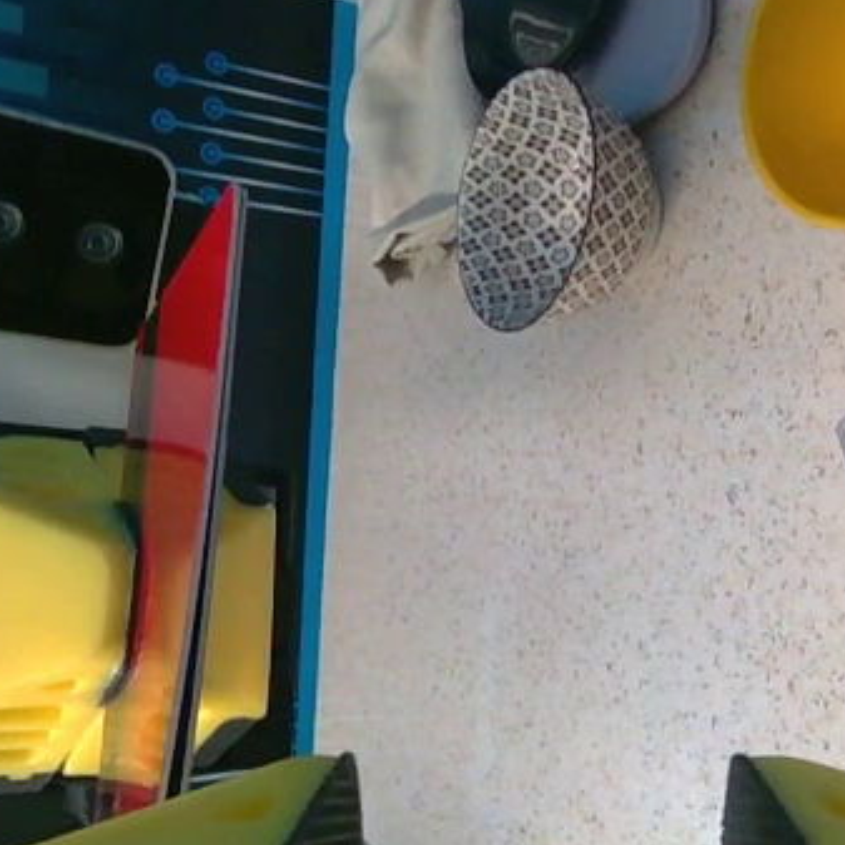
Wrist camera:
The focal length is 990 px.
Moving sideways at a steady speed, the small patterned bowl seen at (560,214) would exit the picture slowest by heading which way, right or left?
Answer: left
If the gripper slid straight sideways into the red card seen at (169,698), which side of the red card seen at (169,698), as the camera sees it, would not take the hit, left or right?
Answer: left
Hit the red card seen at (169,698) sideways toward the farthest side edge of the frame. Which way is that, left or right?
Answer: right
